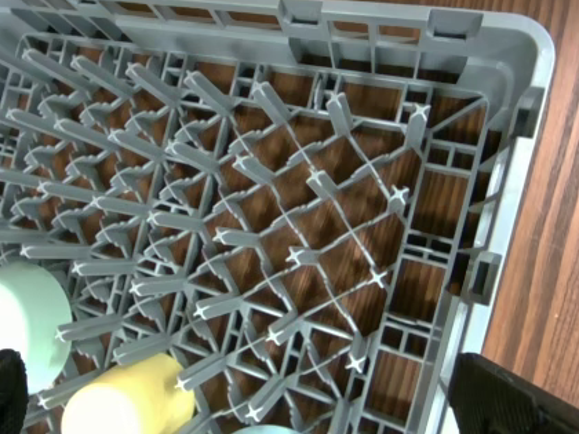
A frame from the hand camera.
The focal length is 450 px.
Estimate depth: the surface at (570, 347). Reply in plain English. From the lens, the surface at (570, 347) is about 33.4 centimetres away.
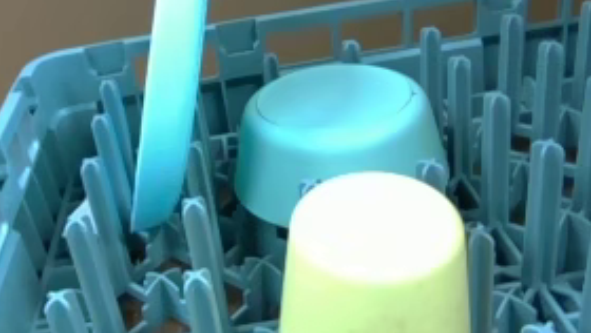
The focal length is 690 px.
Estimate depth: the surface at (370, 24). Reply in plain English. From the lens, the surface at (370, 24) is about 50.1 centimetres away.
